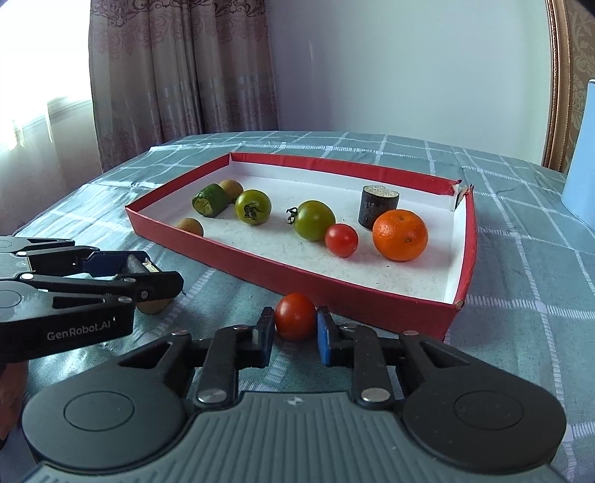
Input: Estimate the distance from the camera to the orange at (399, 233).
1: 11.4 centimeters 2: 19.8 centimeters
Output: 2
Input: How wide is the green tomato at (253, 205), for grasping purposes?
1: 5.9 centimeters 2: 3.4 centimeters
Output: 2
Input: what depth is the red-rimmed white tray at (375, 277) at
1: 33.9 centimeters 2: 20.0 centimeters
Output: 2
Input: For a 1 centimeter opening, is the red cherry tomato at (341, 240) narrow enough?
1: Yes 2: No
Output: 2
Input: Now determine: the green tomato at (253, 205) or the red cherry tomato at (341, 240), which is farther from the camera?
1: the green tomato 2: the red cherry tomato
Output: 1
